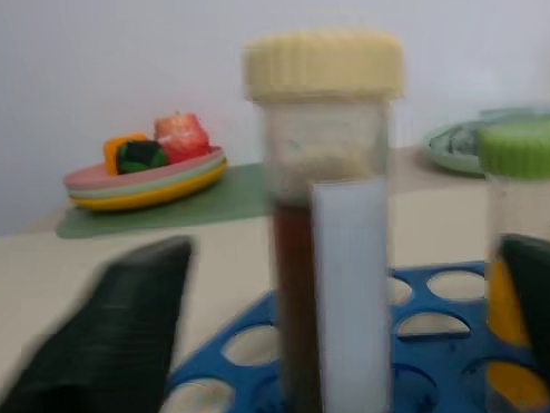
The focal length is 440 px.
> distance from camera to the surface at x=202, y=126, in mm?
I'd say 634 millimeters.
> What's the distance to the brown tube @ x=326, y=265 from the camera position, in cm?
Roughly 8.6 centimeters from the viewpoint.
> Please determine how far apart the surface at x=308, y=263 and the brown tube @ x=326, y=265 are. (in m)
That's roughly 0.004 meters.
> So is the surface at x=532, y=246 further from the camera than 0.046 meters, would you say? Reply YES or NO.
YES
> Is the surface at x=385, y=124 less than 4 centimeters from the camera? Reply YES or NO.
NO
